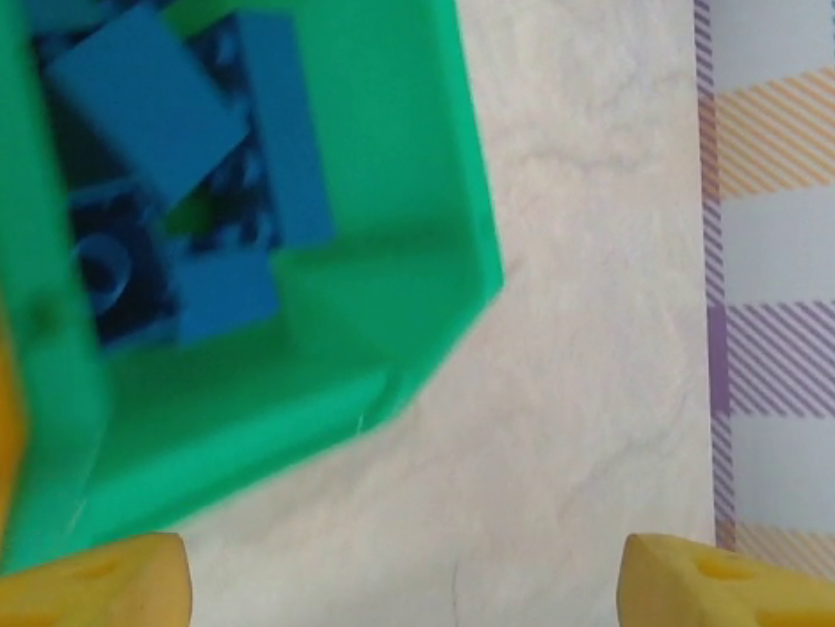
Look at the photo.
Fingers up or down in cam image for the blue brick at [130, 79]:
up
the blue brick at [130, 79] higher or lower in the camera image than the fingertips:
higher
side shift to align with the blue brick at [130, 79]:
left: 60 mm
